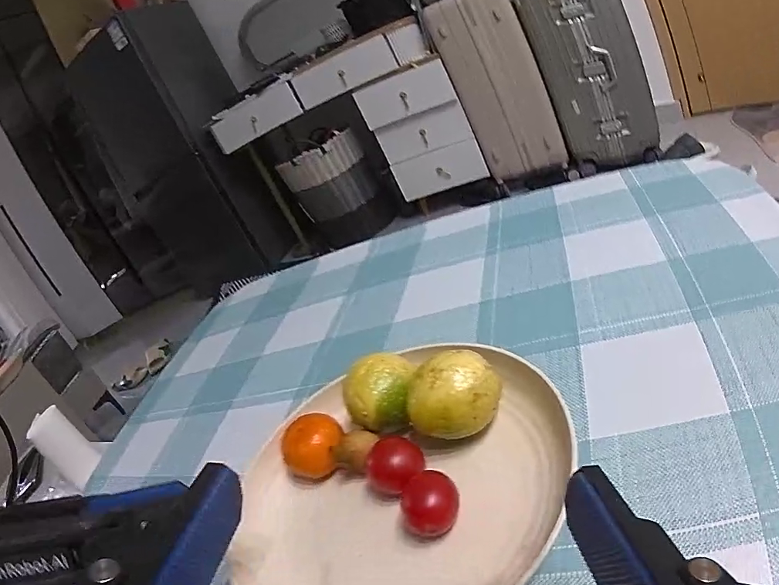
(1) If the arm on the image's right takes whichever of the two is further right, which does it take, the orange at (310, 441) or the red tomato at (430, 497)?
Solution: The red tomato
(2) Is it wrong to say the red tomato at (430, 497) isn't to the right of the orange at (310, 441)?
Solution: Yes
